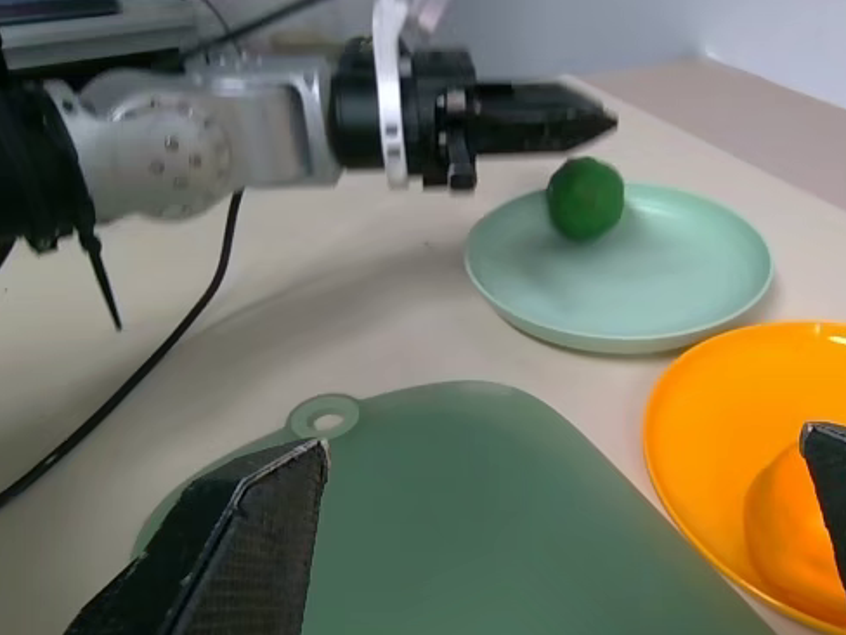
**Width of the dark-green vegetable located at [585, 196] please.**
5.5 centimeters

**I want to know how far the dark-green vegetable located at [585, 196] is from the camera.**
44.6 centimeters

